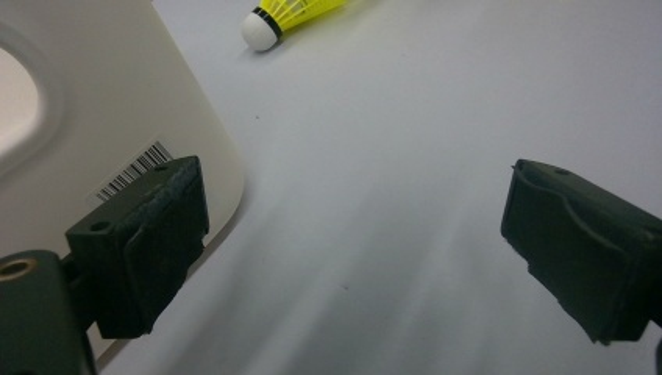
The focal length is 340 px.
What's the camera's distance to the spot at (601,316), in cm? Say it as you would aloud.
Six centimetres
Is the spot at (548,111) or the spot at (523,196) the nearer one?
The spot at (523,196)
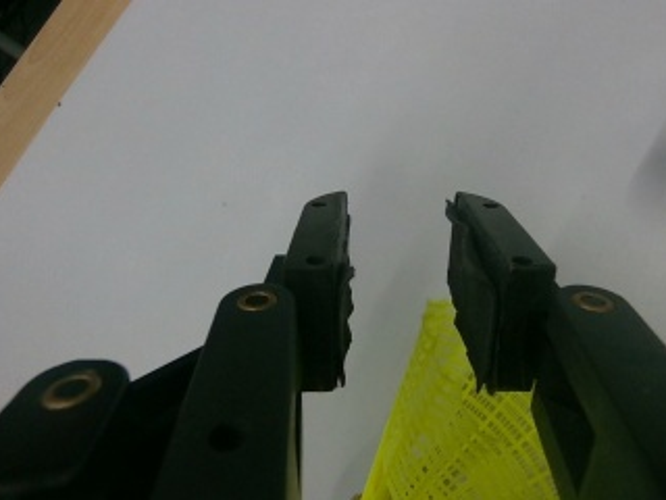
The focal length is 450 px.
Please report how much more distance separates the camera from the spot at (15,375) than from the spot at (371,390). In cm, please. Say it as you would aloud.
Six centimetres
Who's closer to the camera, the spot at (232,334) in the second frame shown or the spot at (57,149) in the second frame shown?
The spot at (232,334) in the second frame shown
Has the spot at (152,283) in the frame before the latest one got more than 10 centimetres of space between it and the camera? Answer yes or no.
No
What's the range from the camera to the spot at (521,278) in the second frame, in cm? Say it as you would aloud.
Seven centimetres
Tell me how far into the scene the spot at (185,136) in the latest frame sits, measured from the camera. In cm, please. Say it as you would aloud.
Twenty-one centimetres
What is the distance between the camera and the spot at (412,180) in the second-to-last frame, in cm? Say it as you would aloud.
Fifteen centimetres
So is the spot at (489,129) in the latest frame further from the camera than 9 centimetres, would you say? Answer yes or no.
Yes
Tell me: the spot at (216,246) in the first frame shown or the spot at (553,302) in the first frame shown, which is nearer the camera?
The spot at (553,302) in the first frame shown
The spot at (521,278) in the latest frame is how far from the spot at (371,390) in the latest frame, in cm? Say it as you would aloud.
Eight centimetres
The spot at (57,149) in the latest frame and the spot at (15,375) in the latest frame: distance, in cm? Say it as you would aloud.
Eleven centimetres
